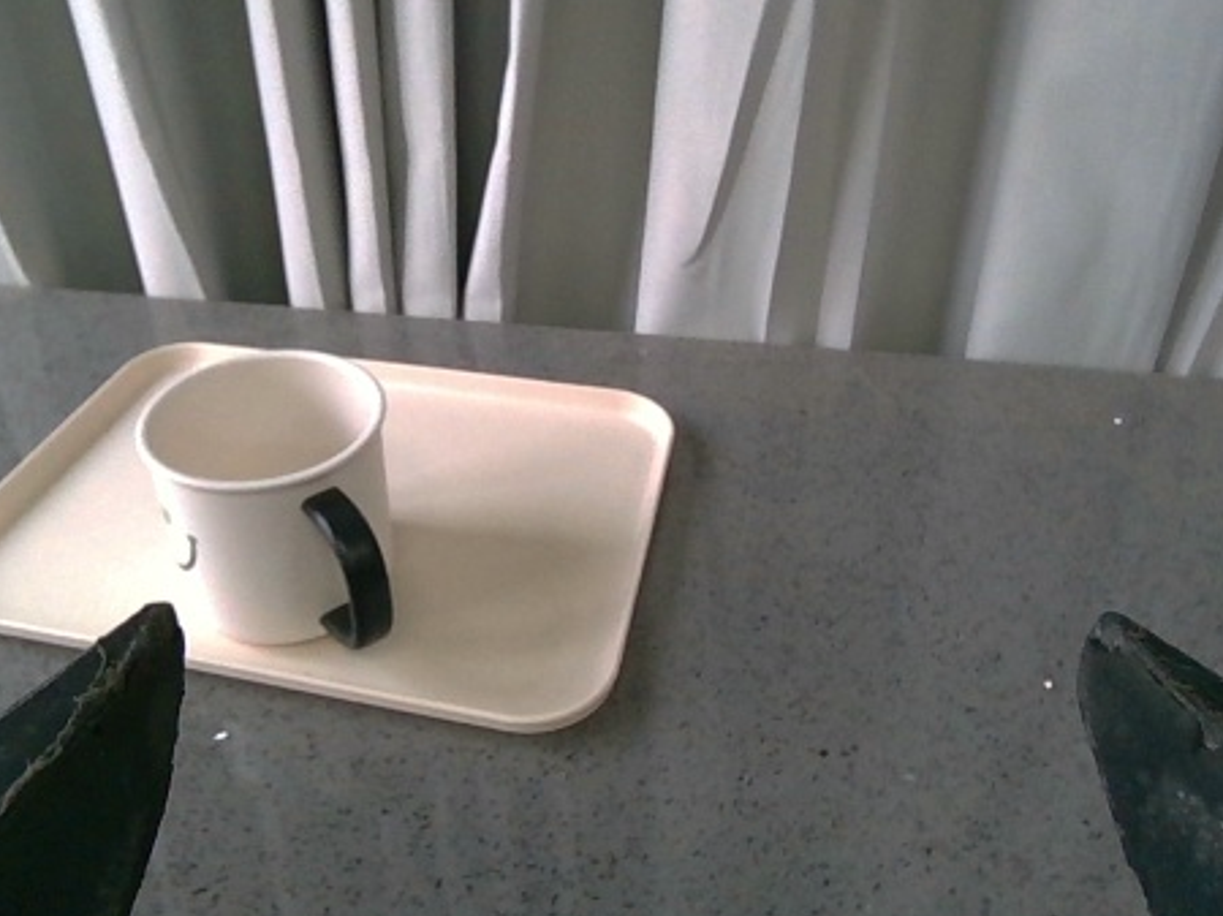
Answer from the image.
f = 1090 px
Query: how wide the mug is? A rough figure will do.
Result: Roughly 8 centimeters.
